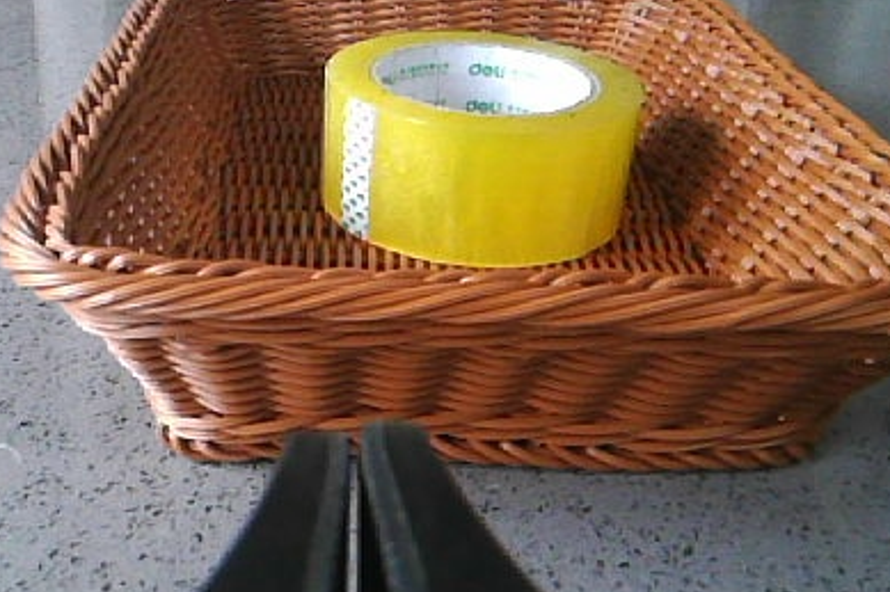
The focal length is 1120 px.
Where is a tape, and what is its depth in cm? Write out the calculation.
Position in the image: (479, 147)
Edges: (323, 143), (629, 155)
Span in the image = sqrt((629 - 323)**2 + (155 - 143)**2) = 306 px
Real span ~ 10.4 cm
Distance from the camera = focal length * real span / span in the image = 1120 * 10.4 / 306 = 38.1 cm
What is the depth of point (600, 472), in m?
0.295
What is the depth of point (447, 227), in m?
0.363
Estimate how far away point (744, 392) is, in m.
0.275
